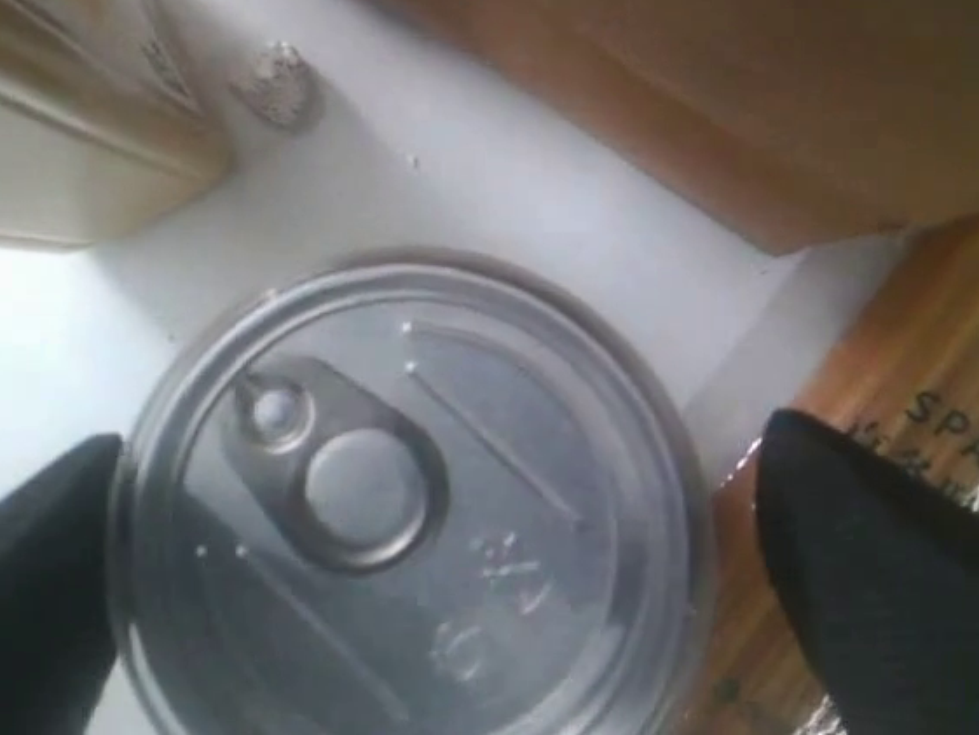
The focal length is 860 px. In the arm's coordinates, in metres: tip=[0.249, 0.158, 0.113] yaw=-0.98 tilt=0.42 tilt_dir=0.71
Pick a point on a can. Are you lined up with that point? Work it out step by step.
Can: at (398, 491)
Going straight down, the gripper lands at: (424, 504)
Error right in the picture: about -0.003 m
Error up in the picture: about 0.004 m
Picture right, in the arm's axes = (cos(yaw), sin(yaw)) = (cos(-0.98), sin(-0.98)) = (0.557, -0.830)
Picture up, in the arm's axes = (-sin(yaw), cos(yaw)) = (0.830, 0.557)
Move = error right * picture right + error up * picture up = -0.003 * (0.557, -0.830) + 0.004 * (0.830, 0.557) = (0.002, 0.005) m
Target = tip + move = (0.249, 0.158) + (0.002, 0.005) = (0.251, 0.163) m
Length of the move = sqrt(0.002^2 + 0.005^2) = 0.005 m
Lined up (within 0.02 m)? 0.005 < 0.02, so yes
